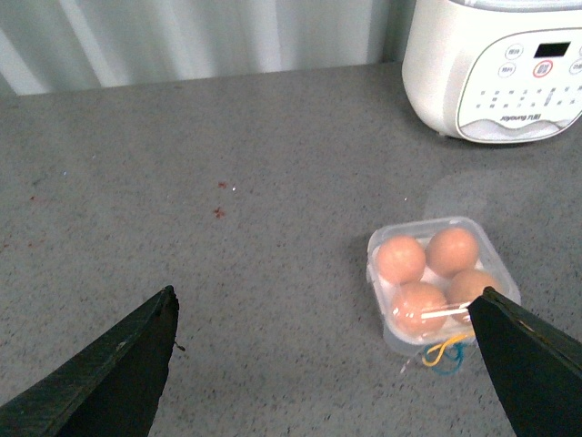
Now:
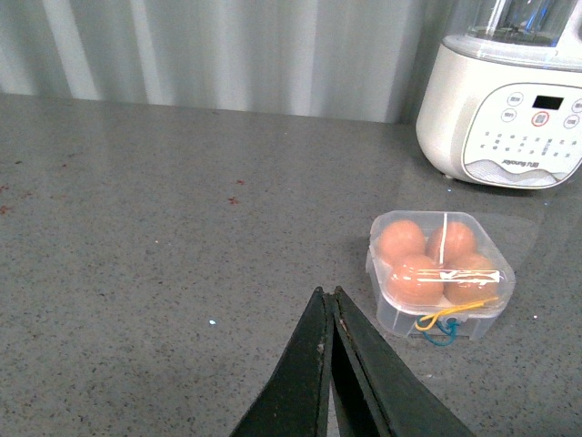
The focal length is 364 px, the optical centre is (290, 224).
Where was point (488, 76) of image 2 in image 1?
[483, 29]
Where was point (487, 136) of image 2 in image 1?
[483, 95]
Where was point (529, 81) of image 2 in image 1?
[530, 29]
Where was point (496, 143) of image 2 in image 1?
[494, 101]
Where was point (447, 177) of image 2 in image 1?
[441, 134]
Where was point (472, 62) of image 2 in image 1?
[461, 9]
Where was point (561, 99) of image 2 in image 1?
[567, 44]
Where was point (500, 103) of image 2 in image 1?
[497, 58]
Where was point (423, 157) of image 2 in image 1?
[413, 112]
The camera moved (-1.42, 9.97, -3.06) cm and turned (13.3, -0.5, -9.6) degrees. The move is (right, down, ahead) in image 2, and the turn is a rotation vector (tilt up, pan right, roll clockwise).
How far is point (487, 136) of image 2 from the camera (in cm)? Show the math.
In image 1: (483, 95)
Lens distortion: small
Corrected for the turn = (483, 95) rotated by (-13.3, 0.5, 9.6) degrees = (490, 216)
Parallax in y = 216 - 136 = 80 px
Pixels from centre = 216 - 224 = -8 px
Depth = (focal length · move down - pixels from centre · move ahead) / parallax = (364 · 9.97 - (-8) · (-3.06)) / 80 = (3629.08 - 24.48) / 80 = 3604.6 / 80 = 45.1 cm
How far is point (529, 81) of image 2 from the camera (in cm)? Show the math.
In image 1: (530, 29)
Lens distortion: small
Corrected for the turn = (530, 29) rotated by (-13.3, 0.5, 9.6) degrees = (536, 165)
Parallax in y = 165 - 81 = 84 px
Pixels from centre = 165 - 224 = -59 px
Depth = (focal length · move down - pixels from centre · move ahead) / parallax = (364 · 9.97 - (-59) · (-3.06)) / 84 = (3629.08 - 180.54) / 84 = 3448.54 / 84 = 41.1 cm
